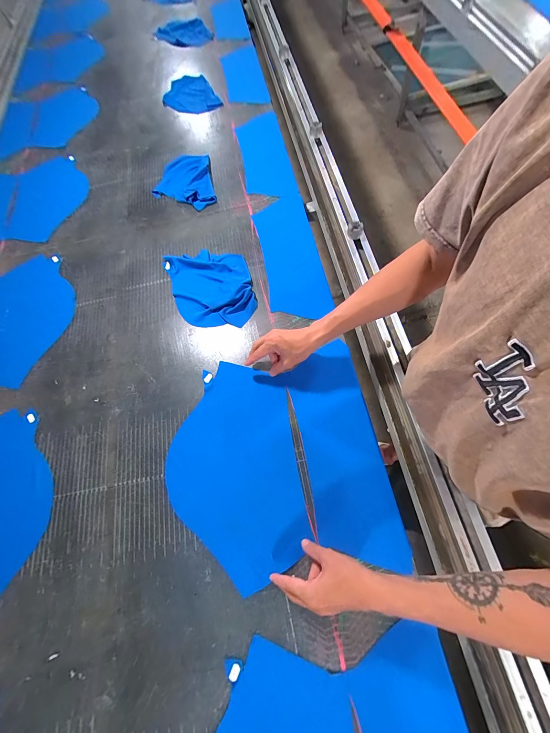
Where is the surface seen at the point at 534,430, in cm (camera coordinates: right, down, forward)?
(21.0, 5.1, 22.7)

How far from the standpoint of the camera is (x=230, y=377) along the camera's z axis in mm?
633

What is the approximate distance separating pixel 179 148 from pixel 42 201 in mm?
485

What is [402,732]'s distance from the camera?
40.4cm

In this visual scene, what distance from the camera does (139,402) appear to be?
2.070ft

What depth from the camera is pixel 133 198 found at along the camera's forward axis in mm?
891

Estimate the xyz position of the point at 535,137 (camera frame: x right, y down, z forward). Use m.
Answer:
(0.191, -0.168, 0.206)

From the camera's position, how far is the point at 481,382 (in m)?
0.283

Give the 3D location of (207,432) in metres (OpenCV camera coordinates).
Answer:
(-0.141, 0.139, 0.592)

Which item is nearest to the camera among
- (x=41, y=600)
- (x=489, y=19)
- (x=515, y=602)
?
(x=515, y=602)

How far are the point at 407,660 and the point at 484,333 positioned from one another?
0.510 meters

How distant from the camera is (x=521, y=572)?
342 millimetres

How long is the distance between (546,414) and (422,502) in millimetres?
363

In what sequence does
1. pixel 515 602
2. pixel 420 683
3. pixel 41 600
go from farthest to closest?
pixel 41 600 > pixel 420 683 > pixel 515 602

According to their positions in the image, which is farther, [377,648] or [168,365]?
[168,365]

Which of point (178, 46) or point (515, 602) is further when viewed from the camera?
point (178, 46)

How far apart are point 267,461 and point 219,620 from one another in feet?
0.868

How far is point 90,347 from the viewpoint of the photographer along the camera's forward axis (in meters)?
0.690

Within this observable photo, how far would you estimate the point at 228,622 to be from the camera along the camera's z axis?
0.468m

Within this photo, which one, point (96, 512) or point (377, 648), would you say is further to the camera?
point (96, 512)

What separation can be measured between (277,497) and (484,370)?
16.54 inches

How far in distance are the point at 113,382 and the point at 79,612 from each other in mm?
426

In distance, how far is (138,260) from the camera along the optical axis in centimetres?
79.0
